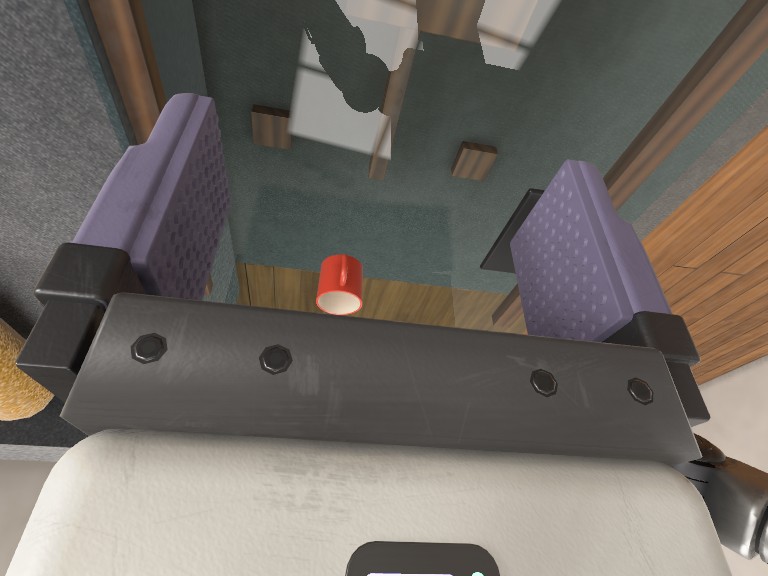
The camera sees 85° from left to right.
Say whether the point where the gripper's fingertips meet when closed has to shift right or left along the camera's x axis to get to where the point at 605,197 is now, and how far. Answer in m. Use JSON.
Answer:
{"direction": "right", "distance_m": 0.057}

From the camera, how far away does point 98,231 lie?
7.7cm

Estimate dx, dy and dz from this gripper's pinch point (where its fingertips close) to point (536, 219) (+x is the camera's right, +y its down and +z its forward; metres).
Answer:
(0.046, 0.011, 0.003)

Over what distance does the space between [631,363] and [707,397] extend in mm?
3301

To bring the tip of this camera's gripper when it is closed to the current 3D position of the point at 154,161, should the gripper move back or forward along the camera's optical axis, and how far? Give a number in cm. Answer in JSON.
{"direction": "back", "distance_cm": 3.9}

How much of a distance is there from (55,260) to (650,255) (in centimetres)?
186.9

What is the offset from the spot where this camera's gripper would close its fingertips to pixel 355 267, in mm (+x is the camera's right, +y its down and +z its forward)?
(-58, -9, 707)

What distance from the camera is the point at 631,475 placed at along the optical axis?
64 millimetres

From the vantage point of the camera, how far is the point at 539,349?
7.3 cm

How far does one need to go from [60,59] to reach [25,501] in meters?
3.08

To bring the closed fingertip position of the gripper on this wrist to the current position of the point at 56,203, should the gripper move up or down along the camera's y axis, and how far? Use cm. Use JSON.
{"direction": "up", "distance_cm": 12.3}

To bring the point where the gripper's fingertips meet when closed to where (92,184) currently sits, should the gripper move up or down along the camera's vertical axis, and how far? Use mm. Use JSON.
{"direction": "up", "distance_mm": 148}

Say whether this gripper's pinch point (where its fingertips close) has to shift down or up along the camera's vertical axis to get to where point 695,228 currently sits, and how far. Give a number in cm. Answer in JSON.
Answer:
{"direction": "up", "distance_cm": 17.6}

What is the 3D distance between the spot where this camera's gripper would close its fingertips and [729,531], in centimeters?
63.6

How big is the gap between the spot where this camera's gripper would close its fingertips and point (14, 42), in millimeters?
684

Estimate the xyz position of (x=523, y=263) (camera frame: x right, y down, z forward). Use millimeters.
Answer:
(45, -8, 136)

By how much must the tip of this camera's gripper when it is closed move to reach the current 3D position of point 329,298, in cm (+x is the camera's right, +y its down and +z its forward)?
(-11.3, 5.4, 74.0)

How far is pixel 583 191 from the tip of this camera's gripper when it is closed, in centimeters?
5.4

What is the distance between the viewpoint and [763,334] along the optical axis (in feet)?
6.95

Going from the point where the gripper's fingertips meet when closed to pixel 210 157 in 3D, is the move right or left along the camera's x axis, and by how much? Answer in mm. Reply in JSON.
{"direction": "left", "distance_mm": 44}
